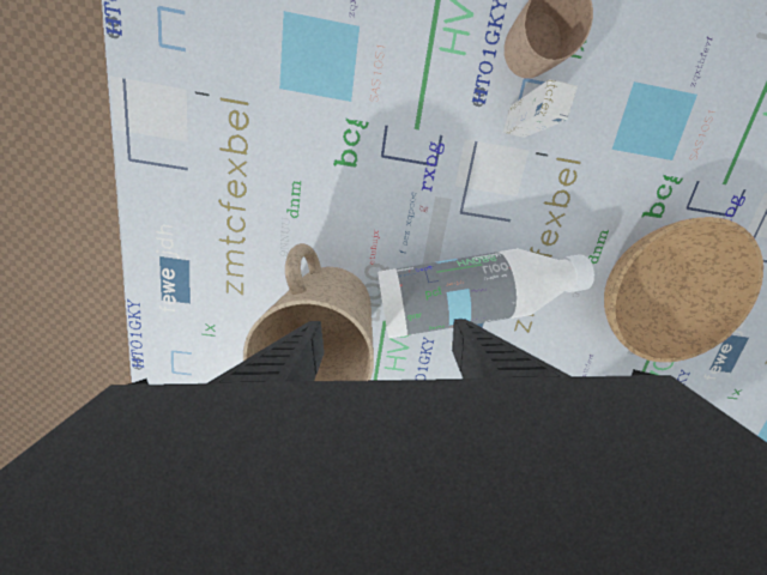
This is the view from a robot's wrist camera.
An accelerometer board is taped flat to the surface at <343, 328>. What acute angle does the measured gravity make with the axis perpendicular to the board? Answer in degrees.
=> 0
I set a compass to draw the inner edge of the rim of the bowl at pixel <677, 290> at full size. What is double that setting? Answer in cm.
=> 11.9
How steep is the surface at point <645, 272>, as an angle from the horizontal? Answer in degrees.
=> 0
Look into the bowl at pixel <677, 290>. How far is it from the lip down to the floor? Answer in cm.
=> 3.5
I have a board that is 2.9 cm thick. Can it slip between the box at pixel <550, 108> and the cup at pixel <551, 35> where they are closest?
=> no
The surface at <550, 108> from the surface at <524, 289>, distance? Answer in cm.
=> 12.1
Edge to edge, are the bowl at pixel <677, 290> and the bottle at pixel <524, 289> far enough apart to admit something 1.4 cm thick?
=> yes
